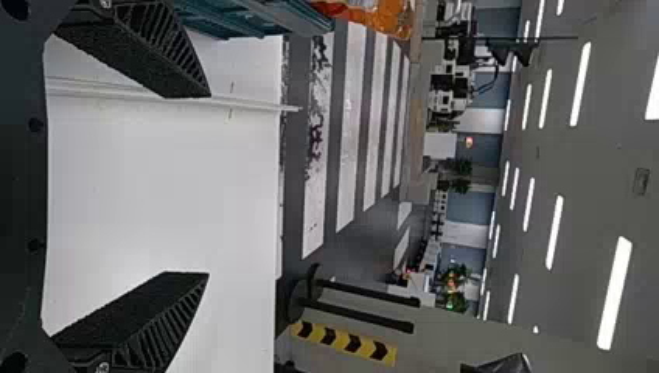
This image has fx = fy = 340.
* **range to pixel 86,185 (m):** 0.30
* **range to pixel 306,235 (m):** 2.64
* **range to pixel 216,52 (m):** 0.44
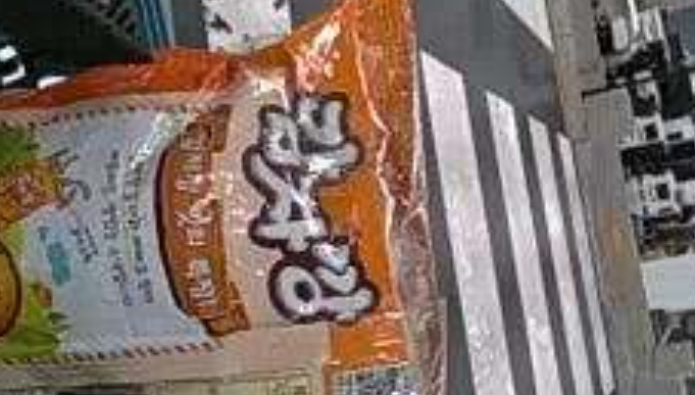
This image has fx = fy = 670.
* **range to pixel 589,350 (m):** 4.99
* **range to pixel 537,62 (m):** 5.35
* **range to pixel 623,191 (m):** 7.35
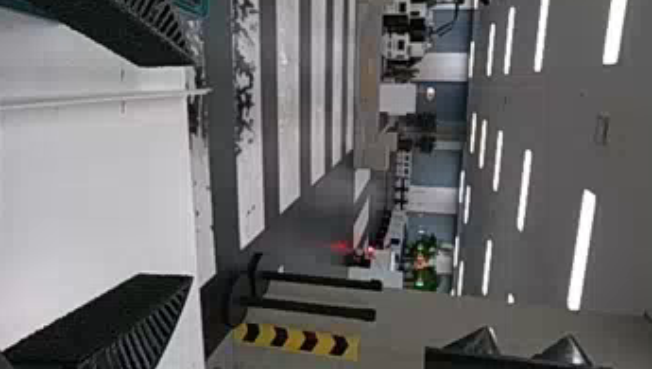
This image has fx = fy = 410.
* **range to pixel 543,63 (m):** 5.44
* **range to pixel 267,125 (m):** 2.96
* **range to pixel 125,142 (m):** 0.52
